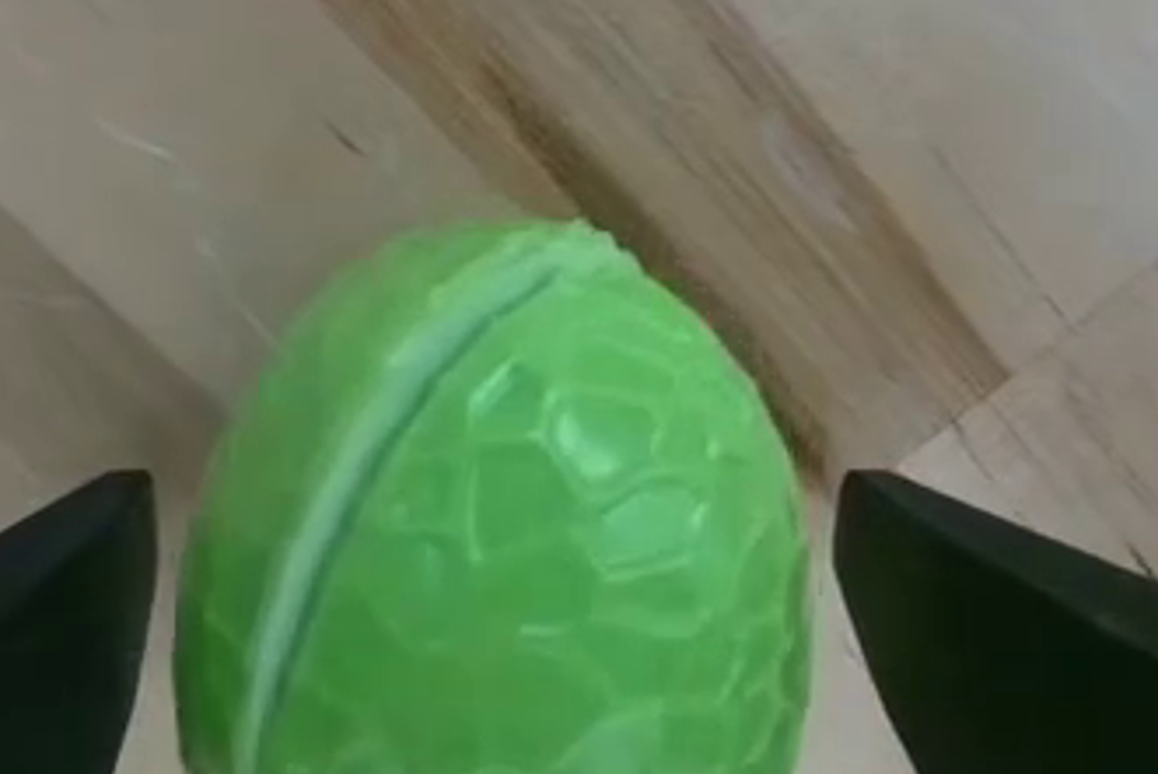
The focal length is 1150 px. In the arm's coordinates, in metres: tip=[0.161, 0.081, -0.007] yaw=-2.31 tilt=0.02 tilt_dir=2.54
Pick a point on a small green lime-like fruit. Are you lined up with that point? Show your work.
Small green lime-like fruit: pixel (491, 597)
Going straight down, the gripper lands at: (534, 520)
Error right in the picture ~ -0.006 m
Error up in the picture ~ 0.009 m (measured in the arm's xy plane; from this camera angle, the point appears below the landing spot)
Picture right, in the arm's axes = (cos(yaw), sin(yaw)) = (cos(-2.31), sin(-2.31)) = (-0.674, -0.739)
Picture up, in the arm's axes = (-sin(yaw), cos(yaw)) = (0.739, -0.674)
Move = error right * picture right + error up * picture up = -0.006 * (-0.674, -0.739) + 0.009 * (0.739, -0.674) = (0.011, -0.002) m
Target = tip + move = (0.161, 0.081) + (0.011, -0.002) = (0.172, 0.079) m
Length of the move = sqrt(0.011**2 + (-0.002)**2) = 0.011 m
Lined up (within 0.02 m)? 0.011 < 0.02, so yes
